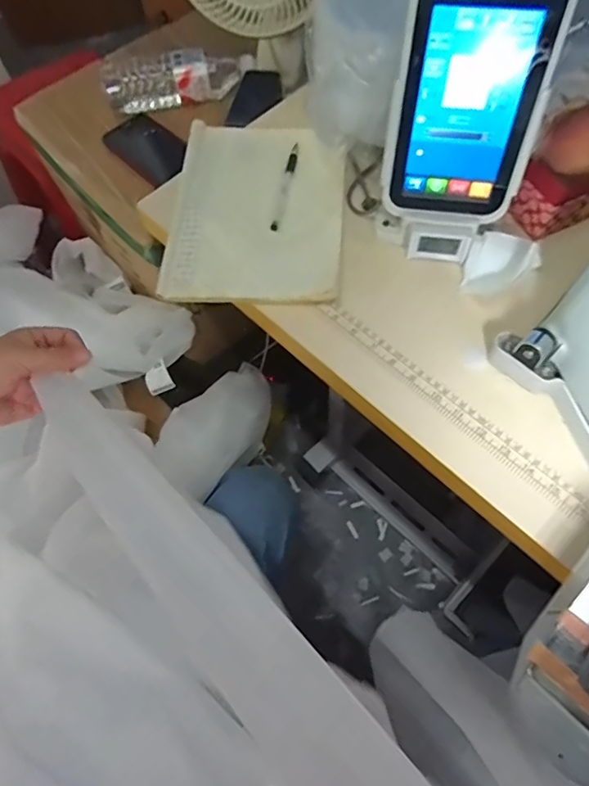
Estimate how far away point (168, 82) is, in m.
0.709
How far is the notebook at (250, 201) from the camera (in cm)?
56.2
